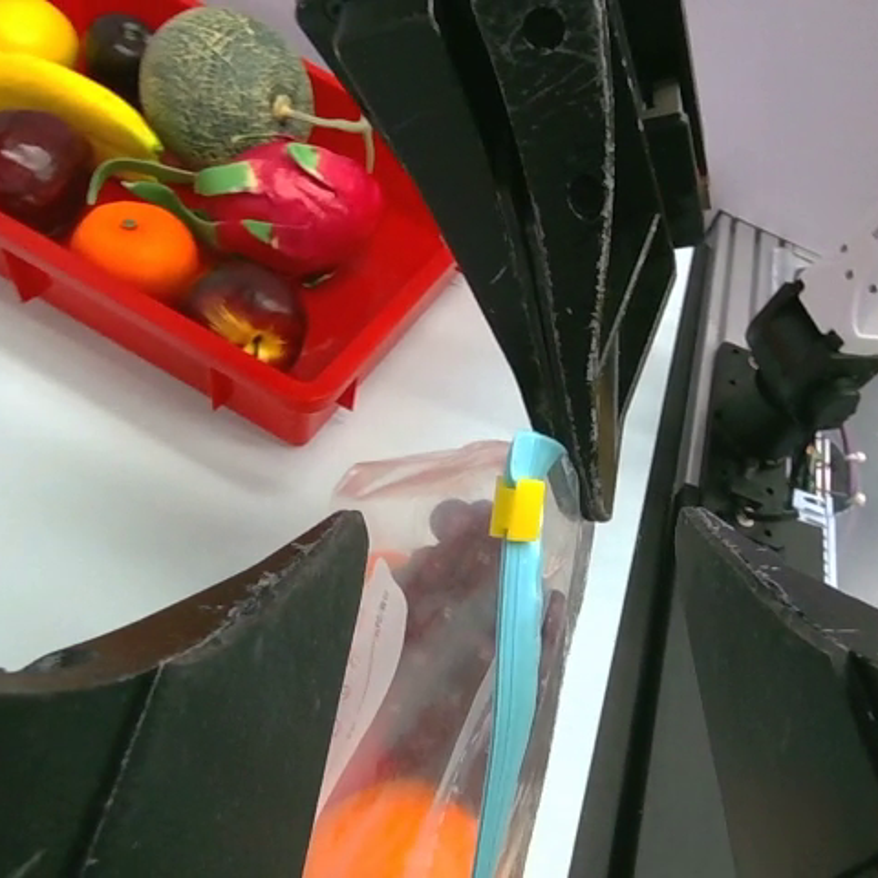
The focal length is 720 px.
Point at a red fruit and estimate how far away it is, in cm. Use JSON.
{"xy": [242, 300], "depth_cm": 43.8}
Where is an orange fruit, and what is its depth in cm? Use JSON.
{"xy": [132, 238], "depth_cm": 45.8}
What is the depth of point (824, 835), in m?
0.080
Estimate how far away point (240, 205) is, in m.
0.480
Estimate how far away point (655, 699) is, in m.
0.443
